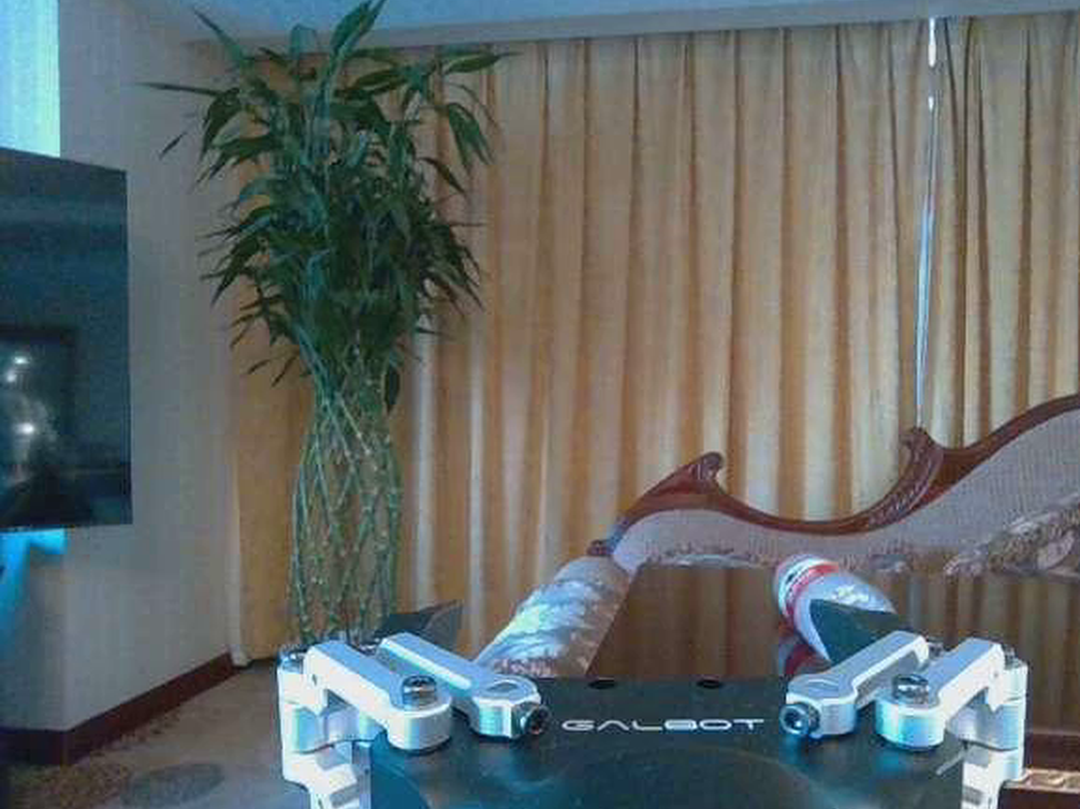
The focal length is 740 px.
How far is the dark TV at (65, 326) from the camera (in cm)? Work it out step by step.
Real size ≈ 92.7 cm
Opposite edges: (65, 161), (65, 525)
Apparent size = 525 - 161 = 364 px
Depth = focal length · real size / apparent size = 740 · 92.7 / 364 = 188.5 cm
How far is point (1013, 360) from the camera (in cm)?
248.1
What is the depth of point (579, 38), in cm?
261.2
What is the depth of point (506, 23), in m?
2.48
